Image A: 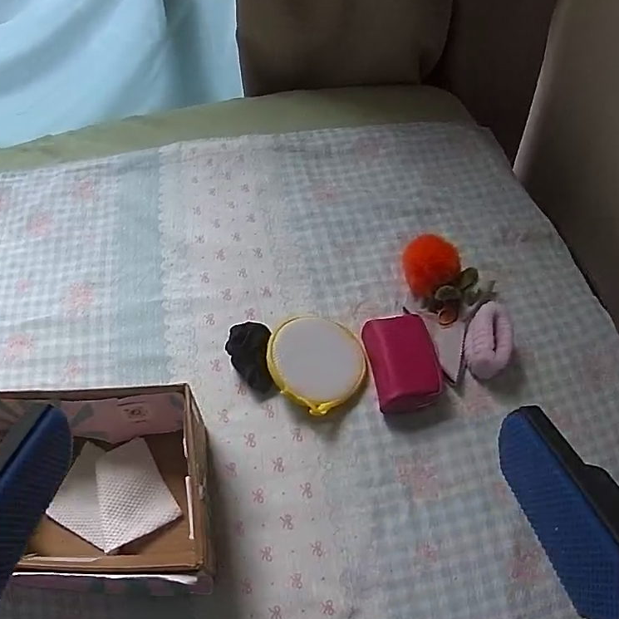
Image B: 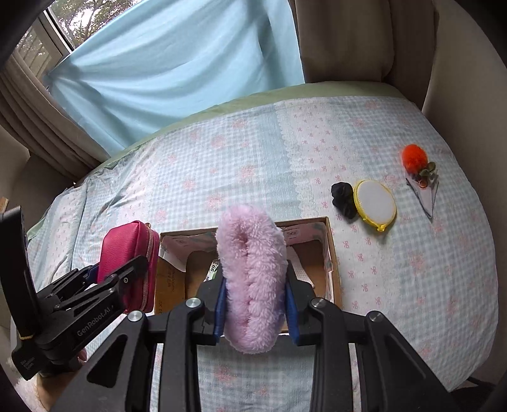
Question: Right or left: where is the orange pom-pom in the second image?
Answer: right

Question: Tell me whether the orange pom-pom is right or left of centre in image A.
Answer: right

